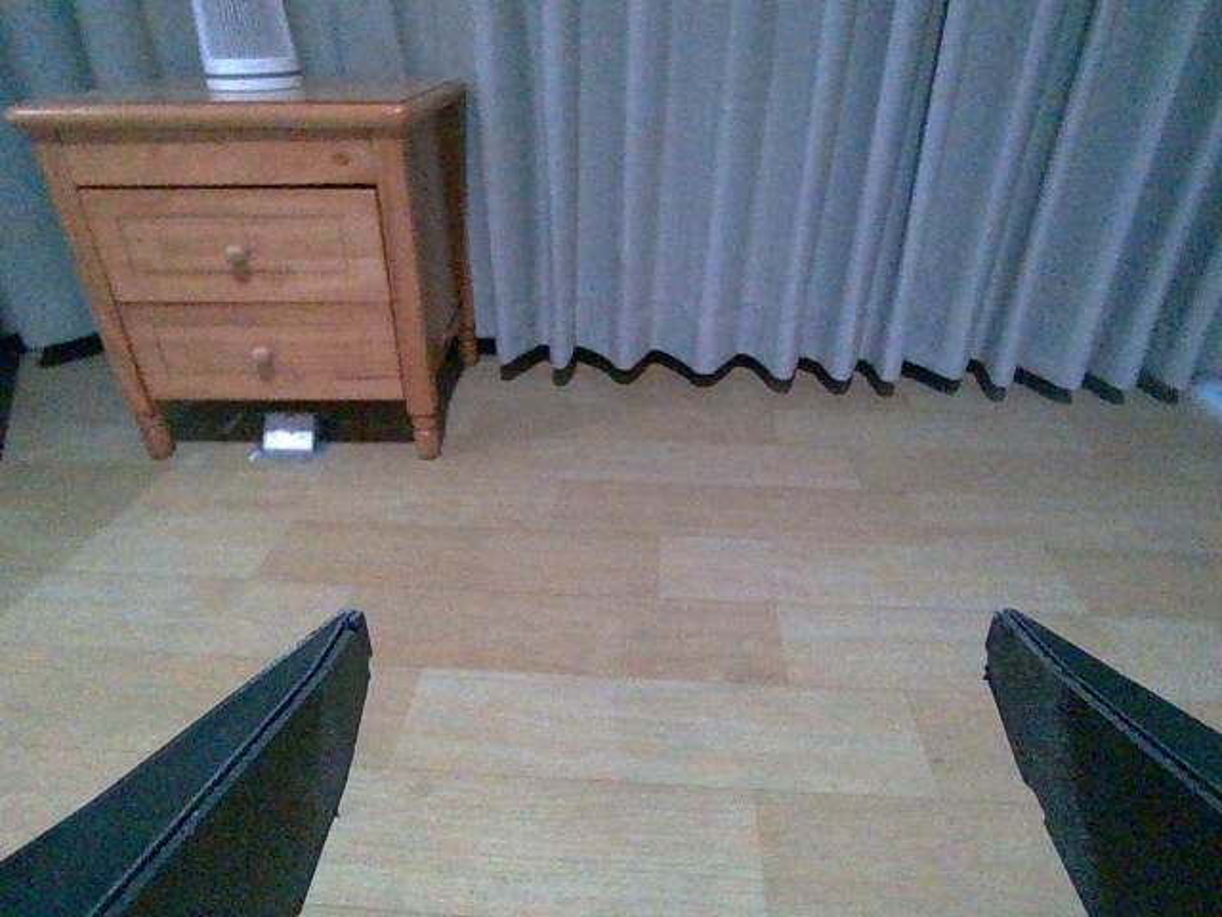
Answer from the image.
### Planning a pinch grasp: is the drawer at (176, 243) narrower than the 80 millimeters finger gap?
No.

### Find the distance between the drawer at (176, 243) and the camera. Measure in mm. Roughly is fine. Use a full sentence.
The drawer at (176, 243) has a depth from the camera of 958 millimeters.

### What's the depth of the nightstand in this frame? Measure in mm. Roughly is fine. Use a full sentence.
The distance from the camera to the nightstand is 954 millimeters.

